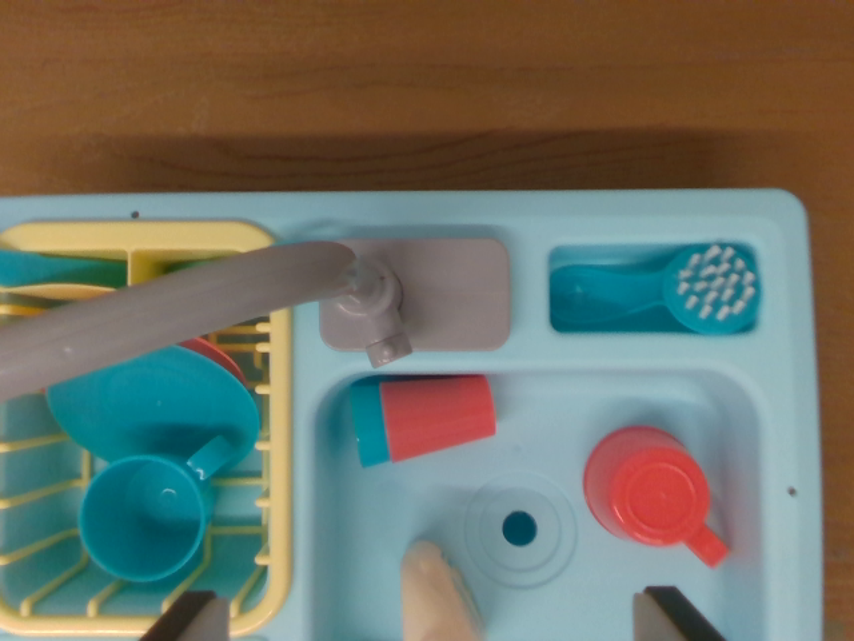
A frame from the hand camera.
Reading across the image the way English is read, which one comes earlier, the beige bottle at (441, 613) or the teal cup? the teal cup
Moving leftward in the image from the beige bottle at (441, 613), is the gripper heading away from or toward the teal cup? toward
